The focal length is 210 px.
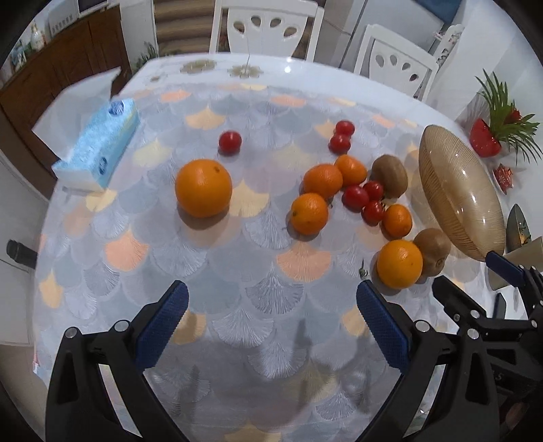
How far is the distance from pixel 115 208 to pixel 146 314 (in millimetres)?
195

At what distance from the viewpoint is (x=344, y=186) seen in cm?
24.8

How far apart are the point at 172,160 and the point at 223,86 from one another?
0.613ft

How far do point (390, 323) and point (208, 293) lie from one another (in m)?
0.162

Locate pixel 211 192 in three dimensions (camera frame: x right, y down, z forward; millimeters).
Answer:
(-54, -29, 184)

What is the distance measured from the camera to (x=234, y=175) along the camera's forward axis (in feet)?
0.792

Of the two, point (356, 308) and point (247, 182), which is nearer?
point (356, 308)

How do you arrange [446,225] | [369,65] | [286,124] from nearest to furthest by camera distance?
[446,225], [286,124], [369,65]

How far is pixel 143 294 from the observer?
0.569 feet

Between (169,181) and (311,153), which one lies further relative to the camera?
(311,153)

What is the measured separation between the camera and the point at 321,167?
22.0 centimetres

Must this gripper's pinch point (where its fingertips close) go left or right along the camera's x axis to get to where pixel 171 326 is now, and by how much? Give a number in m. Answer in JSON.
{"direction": "left", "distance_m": 0.049}

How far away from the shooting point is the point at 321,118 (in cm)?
30.4

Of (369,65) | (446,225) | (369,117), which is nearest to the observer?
(446,225)

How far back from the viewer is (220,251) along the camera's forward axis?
0.205m

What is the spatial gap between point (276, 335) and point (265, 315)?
0.074ft

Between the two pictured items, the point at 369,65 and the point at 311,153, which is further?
the point at 369,65

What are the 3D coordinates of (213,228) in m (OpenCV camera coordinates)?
(-0.061, 0.004, 0.213)

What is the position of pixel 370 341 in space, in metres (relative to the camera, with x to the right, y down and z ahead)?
(0.109, 0.129, 0.187)

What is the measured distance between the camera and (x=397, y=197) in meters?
0.248

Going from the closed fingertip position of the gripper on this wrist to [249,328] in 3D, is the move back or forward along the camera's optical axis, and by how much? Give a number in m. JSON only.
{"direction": "forward", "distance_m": 0.049}

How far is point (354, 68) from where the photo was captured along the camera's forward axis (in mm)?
574

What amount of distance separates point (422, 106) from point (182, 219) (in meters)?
0.746

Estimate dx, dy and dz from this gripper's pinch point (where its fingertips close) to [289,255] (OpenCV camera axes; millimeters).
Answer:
(19, -3, 83)

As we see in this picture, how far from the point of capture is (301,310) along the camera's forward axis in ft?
0.633

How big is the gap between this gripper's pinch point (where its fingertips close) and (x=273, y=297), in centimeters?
7.3

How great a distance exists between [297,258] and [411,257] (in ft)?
0.407
